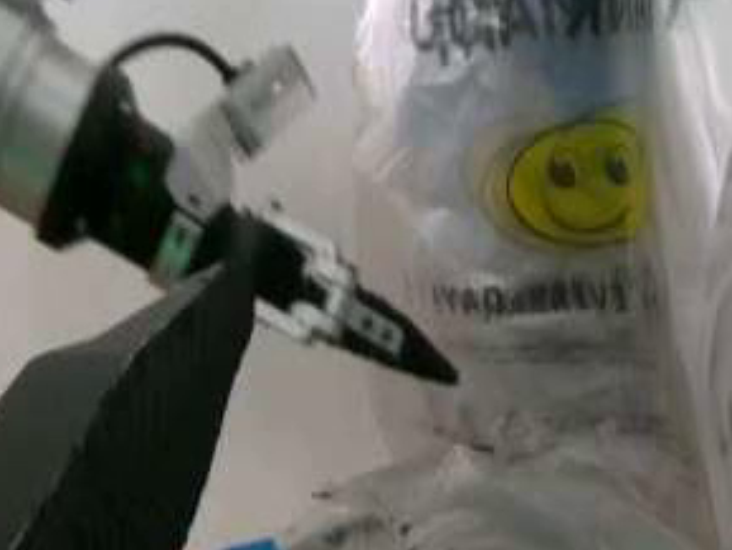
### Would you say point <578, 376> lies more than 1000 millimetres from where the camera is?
no

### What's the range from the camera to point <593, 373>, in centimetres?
50 centimetres

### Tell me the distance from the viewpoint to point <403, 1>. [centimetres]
55 centimetres

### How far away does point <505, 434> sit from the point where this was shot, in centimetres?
53 centimetres

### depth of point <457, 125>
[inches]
21 inches

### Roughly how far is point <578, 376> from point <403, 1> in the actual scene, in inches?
9 inches

